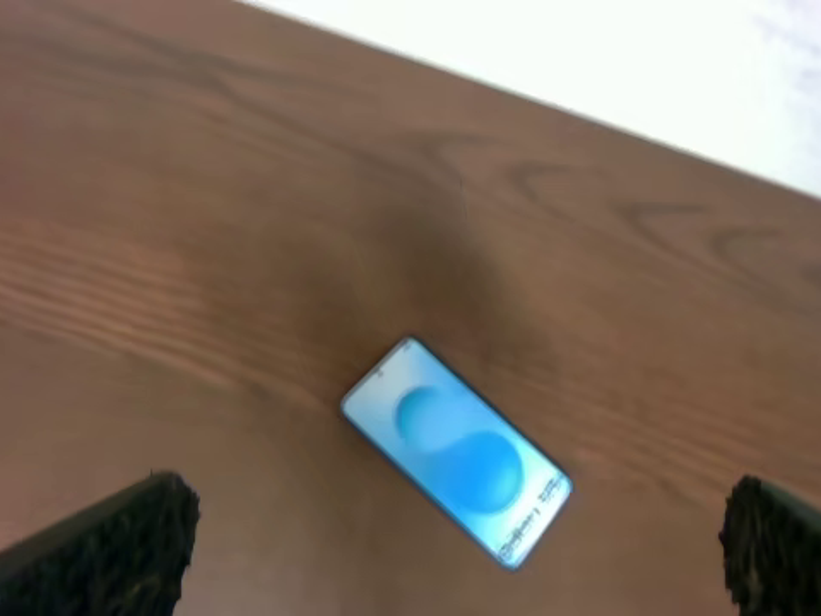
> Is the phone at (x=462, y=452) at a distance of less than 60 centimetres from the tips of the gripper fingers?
Yes.
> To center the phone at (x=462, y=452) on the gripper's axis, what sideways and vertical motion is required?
Left: 0.1 centimetres; down: 18.1 centimetres.
